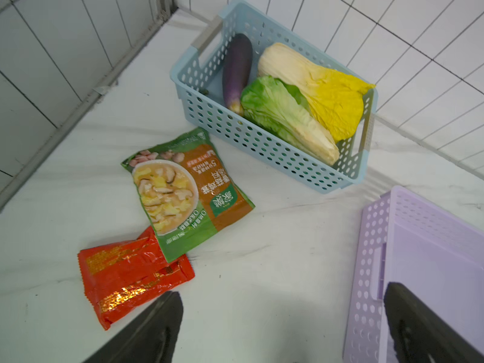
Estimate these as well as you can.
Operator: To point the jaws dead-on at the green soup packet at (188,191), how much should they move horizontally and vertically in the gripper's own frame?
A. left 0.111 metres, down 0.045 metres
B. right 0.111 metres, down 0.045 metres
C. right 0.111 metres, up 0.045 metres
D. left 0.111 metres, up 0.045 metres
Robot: A.
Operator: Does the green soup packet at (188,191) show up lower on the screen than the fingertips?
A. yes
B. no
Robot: B.
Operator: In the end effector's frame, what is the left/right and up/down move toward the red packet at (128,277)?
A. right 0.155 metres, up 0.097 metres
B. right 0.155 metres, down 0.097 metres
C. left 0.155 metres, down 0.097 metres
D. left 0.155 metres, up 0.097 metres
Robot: C.
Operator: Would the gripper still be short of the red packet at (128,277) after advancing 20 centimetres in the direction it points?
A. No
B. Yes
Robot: A.
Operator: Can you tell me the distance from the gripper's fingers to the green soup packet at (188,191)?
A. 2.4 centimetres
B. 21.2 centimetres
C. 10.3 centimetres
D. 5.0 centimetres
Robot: B.
